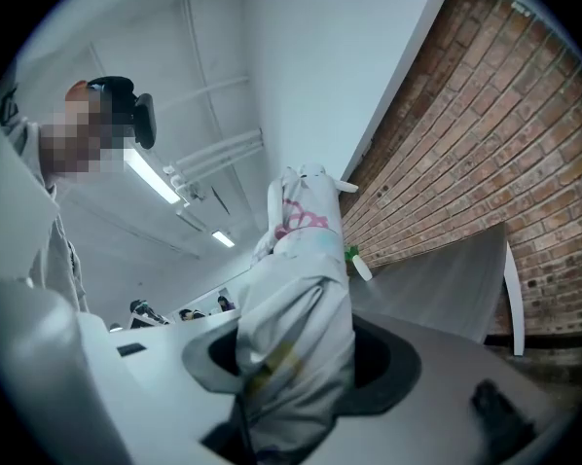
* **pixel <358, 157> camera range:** 0.75 m
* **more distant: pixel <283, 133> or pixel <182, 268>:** pixel <182, 268>
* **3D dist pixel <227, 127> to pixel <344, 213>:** 1.91 m
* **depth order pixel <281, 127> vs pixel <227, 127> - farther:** pixel <227, 127>
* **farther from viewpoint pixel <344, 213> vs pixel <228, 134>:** pixel <228, 134>
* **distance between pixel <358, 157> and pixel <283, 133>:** 0.83 m
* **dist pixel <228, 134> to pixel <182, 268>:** 5.12 m
